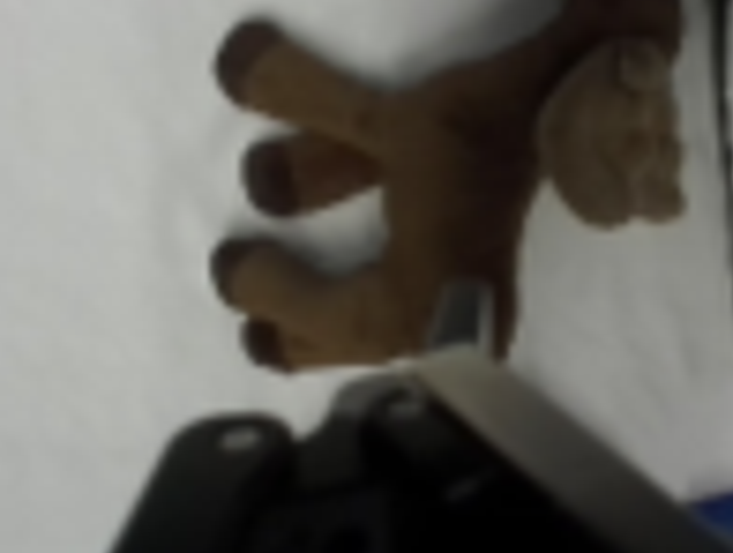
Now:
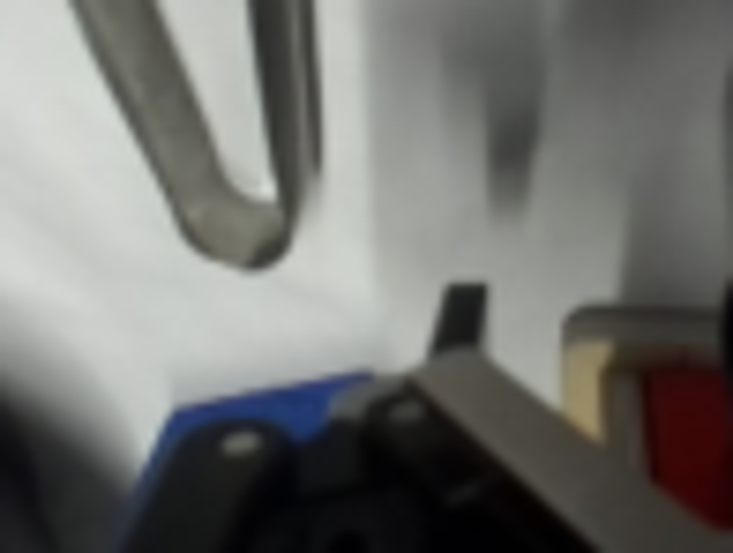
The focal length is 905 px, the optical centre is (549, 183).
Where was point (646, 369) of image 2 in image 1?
out of view
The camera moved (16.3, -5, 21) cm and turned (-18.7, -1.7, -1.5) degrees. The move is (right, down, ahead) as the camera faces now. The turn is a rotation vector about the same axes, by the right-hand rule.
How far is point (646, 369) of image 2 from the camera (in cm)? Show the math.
Same point in image 1: out of view, so can't triangulate
Depth by eye ≈ 19.9 cm
